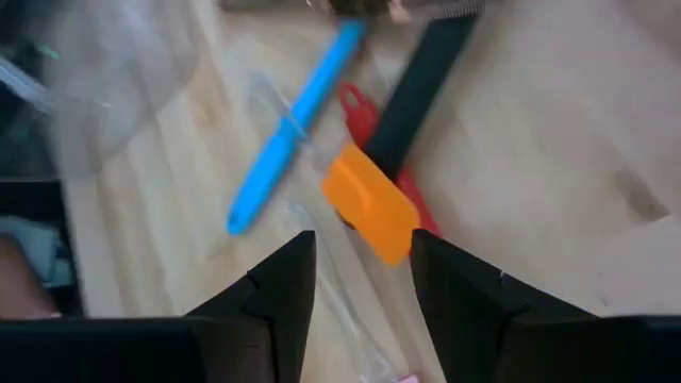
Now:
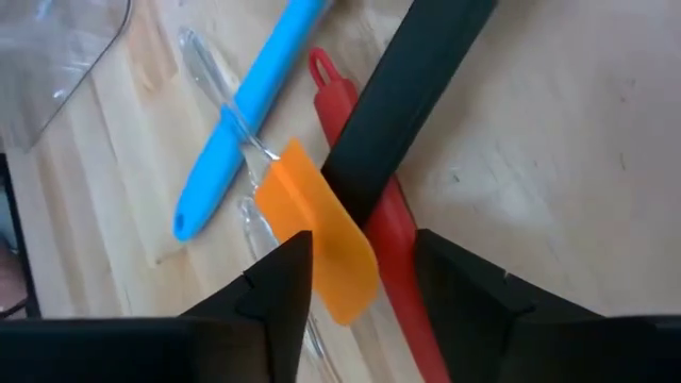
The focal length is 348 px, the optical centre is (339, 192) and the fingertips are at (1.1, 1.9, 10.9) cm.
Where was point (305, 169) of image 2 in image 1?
[358, 158]
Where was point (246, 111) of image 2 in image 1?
[299, 119]
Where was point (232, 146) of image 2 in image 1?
[283, 151]
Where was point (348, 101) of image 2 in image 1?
[372, 116]
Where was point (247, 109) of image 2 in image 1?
[300, 117]
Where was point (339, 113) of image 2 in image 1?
[366, 125]
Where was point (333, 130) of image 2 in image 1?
[361, 134]
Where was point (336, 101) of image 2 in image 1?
[364, 117]
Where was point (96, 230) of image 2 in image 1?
[150, 239]
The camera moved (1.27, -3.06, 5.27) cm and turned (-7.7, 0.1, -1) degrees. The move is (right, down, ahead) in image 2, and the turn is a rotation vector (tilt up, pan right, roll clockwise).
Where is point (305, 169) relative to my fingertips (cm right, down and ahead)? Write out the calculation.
Match in image 1: (358, 158)
Lens distortion: small
With the camera's turn undone = (358, 158) rotated by (7.7, -0.1, 1) degrees = (359, 110)
Shift in y = 110 - 169 = -59 px
Pixels from centre = 110 - 192 = -82 px
Depth = (focal length * move down - pixels from centre * move ahead) / shift = (348 * (-3.06) - (-82) * 5.27) / (-59) = (-1064.88 - (-432.14)) / (-59) = -632.74 / (-59) = 10.7 cm
Right of the camera = (x - centre x) * depth / focal length = (305 - 339) * 10.7 / 348 = -1.0 cm
Down from the camera = (y - centre y) * depth / focal length = (169 - 192) * 10.7 / 348 = -0.7 cm
From the fingertips = (right, down, depth) - fingertips = (-1.0, -0.7, 10.7) - (1.1, 1.9, 10.9) = (-2.1, -2.6, -0.2) cm
Would the fingertips close on that exact spot? no
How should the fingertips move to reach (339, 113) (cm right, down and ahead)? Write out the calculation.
Match in image 1: (366, 125)
Lens distortion: small
With the camera's turn undone = (366, 125) rotated by (7.7, -0.1, 1) degrees = (368, 75)
Shift in y = 75 - 113 = -38 px
Pixels from centre = 75 - 192 = -117 px
Depth = (focal length * move down - pixels from centre * move ahead) / shift = (348 * (-3.06) - (-117) * 5.27) / (-38) = (-1064.88 - (-616.59)) / (-38) = -448.29 / (-38) = 11.8 cm
Right of the camera = (x - centre x) * depth / focal length = (339 - 339) * 11.8 / 348 = 0.0 cm
Down from the camera = (y - centre y) * depth / focal length = (113 - 192) * 11.8 / 348 = -2.7 cm
From the fingertips = (right, down, depth) - fingertips = (0.0, -2.7, 11.8) - (1.1, 1.9, 10.9) = (-1.1, -4.6, 0.9) cm
Would the fingertips close on that exact spot? no
